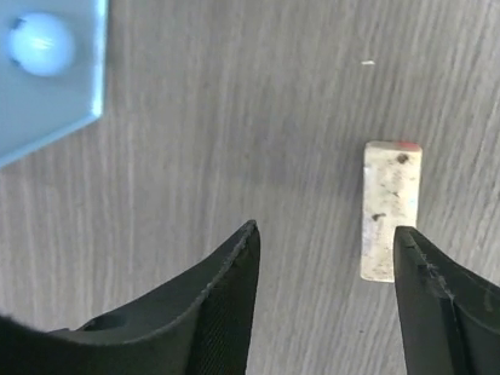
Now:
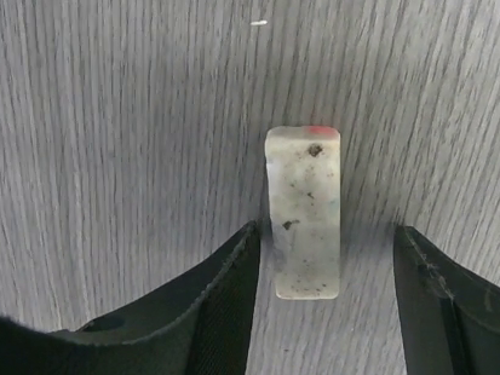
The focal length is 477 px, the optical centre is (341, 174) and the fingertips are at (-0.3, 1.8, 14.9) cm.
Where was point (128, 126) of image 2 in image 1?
[262, 133]
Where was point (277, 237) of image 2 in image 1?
[366, 227]
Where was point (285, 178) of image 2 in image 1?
[377, 179]
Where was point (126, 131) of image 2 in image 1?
[260, 137]
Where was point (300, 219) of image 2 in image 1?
[386, 213]
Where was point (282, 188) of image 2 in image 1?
[375, 187]
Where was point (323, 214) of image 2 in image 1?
[405, 210]
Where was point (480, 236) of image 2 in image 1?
out of view
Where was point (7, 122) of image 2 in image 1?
[177, 126]
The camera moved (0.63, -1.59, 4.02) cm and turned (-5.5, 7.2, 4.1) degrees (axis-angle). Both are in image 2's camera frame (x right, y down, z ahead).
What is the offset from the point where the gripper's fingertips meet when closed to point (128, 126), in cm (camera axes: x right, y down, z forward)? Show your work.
Same point in image 1: (262, 133)
Lens distortion: small
Without the rotation = (262, 133) rotated by (5.5, -7.2, -4.1) degrees = (193, 93)
Disparity in x = 193 - 128 = 65 px
Pixels from centre = 193 - 341 = -148 px
Depth = (focal length × move right - pixels from centre × move ahead) / disparity = (477 × 0.63 - (-148) × 4.02) / 65 = (300.51 - (-594.96)) / 65 = 895.47 / 65 = 13.8 cm
Right of the camera = (x - centre x) × depth / focal length = (128 - 341) × 13.8 / 477 = -6.2 cm
Down from the camera = (y - centre y) × depth / focal length = (126 - 174) × 13.8 / 477 = -1.4 cm
From the fingertips = (right, down, depth) - fingertips = (-6.2, -1.4, 13.8) - (-0.3, 1.8, 14.9) = (-5.9, -3.2, -1.1) cm
Between the fingers? no
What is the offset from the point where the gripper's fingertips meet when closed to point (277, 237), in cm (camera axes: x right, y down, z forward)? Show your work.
Same point in image 1: (366, 227)
Lens distortion: small
Without the rotation = (366, 227) rotated by (5.5, -7.2, -4.1) degrees = (308, 181)
Disparity in y = 181 - 237 = -56 px
Pixels from centre = 181 - 174 = 7 px
Depth = (focal length × move down - pixels from centre × move ahead) / disparity = (477 × (-1.59) - 7 × 4.02) / (-56) = (-758.43 - 28.14) / (-56) = -786.57 / (-56) = 14.0 cm
Right of the camera = (x - centre x) × depth / focal length = (277 - 341) × 14.0 / 477 = -1.9 cm
Down from the camera = (y - centre y) × depth / focal length = (237 - 174) × 14.0 / 477 = 1.8 cm
From the fingertips = (right, down, depth) - fingertips = (-1.9, 1.8, 14.0) - (-0.3, 1.8, 14.9) = (-1.6, 0.0, -0.9) cm
Between the fingers? yes
